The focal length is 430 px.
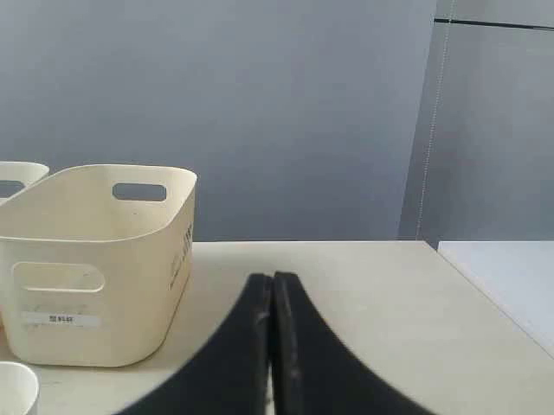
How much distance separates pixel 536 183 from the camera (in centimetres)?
110.8

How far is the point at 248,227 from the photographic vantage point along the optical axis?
105.4cm

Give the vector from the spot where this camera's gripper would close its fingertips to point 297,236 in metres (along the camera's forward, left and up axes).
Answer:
(0.961, -0.055, -0.088)

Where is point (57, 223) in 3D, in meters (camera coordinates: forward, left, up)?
(0.533, 0.270, -0.042)

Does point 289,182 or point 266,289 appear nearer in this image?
point 266,289

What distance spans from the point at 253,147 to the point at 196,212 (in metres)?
0.21

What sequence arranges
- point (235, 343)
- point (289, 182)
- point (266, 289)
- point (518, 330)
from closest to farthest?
1. point (235, 343)
2. point (266, 289)
3. point (518, 330)
4. point (289, 182)

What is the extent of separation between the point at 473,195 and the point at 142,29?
0.87 meters

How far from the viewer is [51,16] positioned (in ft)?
2.78

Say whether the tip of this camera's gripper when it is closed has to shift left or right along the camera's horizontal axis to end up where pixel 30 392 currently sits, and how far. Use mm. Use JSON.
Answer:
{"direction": "left", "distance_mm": 180}

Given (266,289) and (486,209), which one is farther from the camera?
(486,209)

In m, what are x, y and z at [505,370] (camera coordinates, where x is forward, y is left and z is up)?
(0.459, -0.245, -0.193)

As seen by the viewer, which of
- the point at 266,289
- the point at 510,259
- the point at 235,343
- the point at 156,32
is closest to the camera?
the point at 235,343

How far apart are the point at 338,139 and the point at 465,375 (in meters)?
0.65

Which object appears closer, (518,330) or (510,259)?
(518,330)

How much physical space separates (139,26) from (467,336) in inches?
31.61

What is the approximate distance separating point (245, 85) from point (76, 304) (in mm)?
658

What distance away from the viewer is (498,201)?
1107 mm

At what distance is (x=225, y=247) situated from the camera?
0.70 m

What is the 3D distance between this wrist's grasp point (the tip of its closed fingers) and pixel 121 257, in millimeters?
288

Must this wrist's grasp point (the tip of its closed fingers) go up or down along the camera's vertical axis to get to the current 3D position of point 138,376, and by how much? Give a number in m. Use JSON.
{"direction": "down", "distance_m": 0.149}

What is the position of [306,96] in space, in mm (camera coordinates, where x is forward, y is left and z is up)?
(975, -71, 213)

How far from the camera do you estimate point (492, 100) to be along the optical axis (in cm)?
101.2

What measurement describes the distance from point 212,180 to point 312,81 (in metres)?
0.32

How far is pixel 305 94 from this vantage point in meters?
0.97

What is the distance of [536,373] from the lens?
18.00 inches

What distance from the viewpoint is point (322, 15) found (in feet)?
3.04
